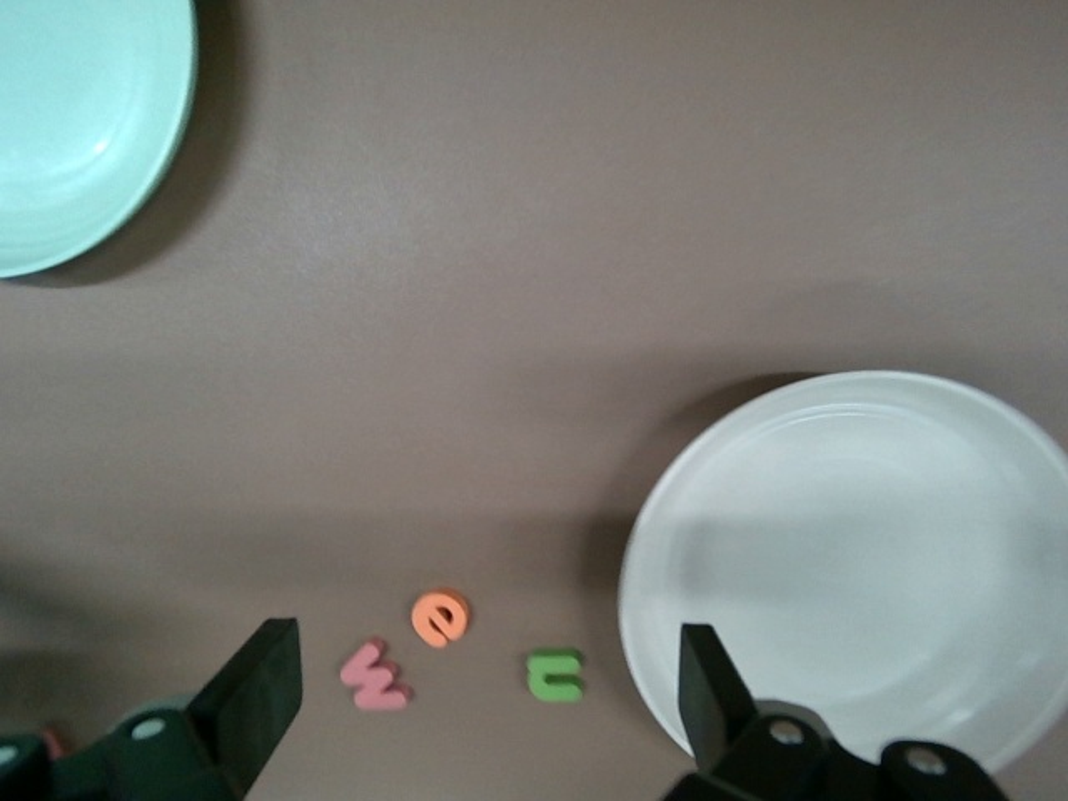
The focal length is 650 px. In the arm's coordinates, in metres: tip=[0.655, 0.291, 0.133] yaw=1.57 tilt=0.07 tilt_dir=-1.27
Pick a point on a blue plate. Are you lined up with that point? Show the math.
Blue plate: at (97, 74)
Spot straight below the gripper: (530, 493)
Gap right in the picture ≈ -0.179 m
Gap up in the picture ≈ 0.185 m
Picture right, in the arm's axes = (cos(yaw), sin(yaw)) = (cos(1.57), sin(1.57)) = (0.001, 1.000)
Picture up, in the arm's axes = (-sin(yaw), cos(yaw)) = (-1.000, 0.001)
Move = gap right * picture right + gap up * picture up = -0.179 * (0.001, 1.000) + 0.185 * (-1.000, 0.001) = (-0.185, -0.179) m
New position = tip + move = (0.655, 0.291) + (-0.185, -0.179) = (0.470, 0.112) m
Length of the move = sqrt((-0.185)^2 + (-0.179)^2) = 0.257 m
Lined up (within 0.02 m)? 0.257 >= 0.02, so no
